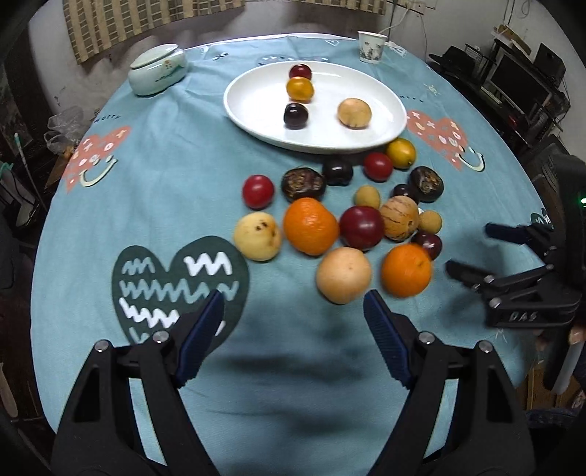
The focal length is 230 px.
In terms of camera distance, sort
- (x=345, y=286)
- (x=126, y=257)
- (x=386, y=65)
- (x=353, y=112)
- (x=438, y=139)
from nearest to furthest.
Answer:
(x=345, y=286), (x=126, y=257), (x=353, y=112), (x=438, y=139), (x=386, y=65)

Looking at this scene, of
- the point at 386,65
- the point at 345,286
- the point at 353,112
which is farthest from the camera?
the point at 386,65

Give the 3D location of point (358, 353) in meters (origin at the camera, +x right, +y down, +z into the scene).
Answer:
(0.051, 0.095, 0.152)

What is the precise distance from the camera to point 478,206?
0.230m

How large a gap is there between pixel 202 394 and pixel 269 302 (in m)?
0.096

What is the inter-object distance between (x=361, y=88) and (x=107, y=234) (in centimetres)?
41.9

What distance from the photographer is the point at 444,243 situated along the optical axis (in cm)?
20.2

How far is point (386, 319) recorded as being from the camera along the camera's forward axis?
0.280ft

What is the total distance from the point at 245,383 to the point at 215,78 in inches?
18.36

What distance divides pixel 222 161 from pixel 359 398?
267 mm

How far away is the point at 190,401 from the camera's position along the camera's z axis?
0.126 metres

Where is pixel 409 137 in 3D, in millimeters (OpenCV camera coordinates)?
(169, -137, 273)

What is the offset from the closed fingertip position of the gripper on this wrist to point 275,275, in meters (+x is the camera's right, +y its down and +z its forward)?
(-0.014, 0.000, 0.050)

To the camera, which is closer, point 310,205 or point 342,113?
point 310,205

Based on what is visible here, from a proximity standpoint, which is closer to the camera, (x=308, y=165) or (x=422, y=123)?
(x=308, y=165)

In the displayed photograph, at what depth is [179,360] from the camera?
61 mm

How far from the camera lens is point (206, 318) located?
87mm

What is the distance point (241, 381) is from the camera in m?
0.139

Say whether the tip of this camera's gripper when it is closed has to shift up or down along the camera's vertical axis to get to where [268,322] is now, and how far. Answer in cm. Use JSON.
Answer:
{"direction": "down", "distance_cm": 3.4}

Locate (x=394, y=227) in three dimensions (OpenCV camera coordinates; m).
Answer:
(0.088, -0.004, 0.182)

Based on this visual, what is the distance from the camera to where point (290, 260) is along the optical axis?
187mm

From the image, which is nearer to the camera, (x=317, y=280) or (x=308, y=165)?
(x=317, y=280)

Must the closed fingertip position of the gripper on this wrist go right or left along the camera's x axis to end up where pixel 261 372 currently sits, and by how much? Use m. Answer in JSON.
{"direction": "left", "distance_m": 0.023}

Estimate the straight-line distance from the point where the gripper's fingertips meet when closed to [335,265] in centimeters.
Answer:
4.6

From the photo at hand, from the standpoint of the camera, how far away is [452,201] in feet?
0.753

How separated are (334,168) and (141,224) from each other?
0.207 metres

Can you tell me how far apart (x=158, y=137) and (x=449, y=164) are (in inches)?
16.55
